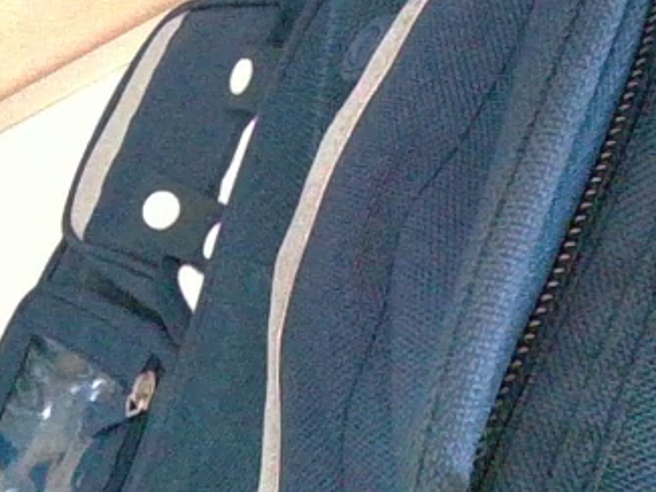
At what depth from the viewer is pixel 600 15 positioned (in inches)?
3.90

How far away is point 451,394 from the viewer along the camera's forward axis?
0.276 feet

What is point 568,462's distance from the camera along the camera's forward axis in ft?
0.314

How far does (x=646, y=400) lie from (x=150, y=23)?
0.453 m

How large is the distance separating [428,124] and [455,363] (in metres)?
0.062

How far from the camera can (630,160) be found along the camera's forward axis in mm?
106

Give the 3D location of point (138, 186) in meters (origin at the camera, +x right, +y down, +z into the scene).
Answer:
(-0.078, -0.025, 0.343)

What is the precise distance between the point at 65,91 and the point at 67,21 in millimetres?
42

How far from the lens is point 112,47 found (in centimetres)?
50.2

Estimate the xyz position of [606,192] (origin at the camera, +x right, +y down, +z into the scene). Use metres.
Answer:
(0.038, -0.007, 0.105)

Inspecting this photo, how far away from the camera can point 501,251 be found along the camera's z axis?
0.089m

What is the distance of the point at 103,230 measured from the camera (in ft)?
1.123

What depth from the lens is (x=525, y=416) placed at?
0.322ft

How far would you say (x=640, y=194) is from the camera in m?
0.104

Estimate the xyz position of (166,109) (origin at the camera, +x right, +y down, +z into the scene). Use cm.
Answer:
(-6.7, -5.7, 34.6)
